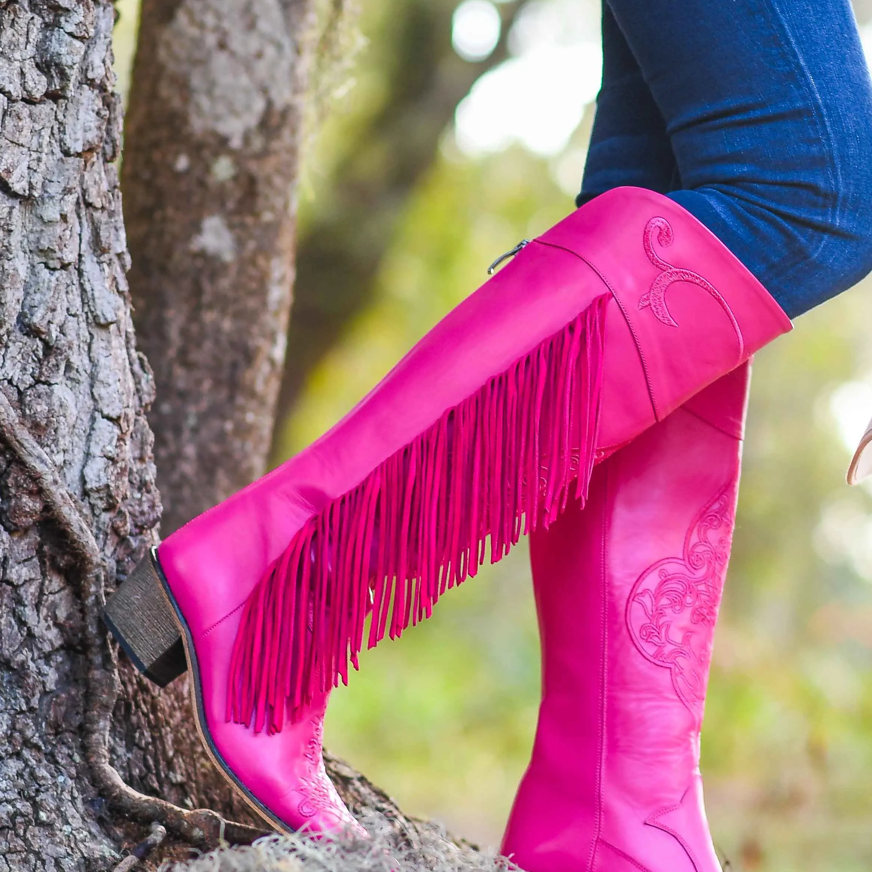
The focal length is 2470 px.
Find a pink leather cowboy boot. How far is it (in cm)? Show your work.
Position in the image: (434, 478)
Opposite edges: (198, 696), (707, 230)
Apparent span = √((707 - 198)² + (696 - 230)²) = 690 px
True span ≈ 43.5 cm
Distance from the camera = focal length · true span / apparent span = 2470 · 43.5 / 690 = 155.7 cm
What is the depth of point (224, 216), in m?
2.086
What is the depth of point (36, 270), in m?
1.606
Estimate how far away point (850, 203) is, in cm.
154.6
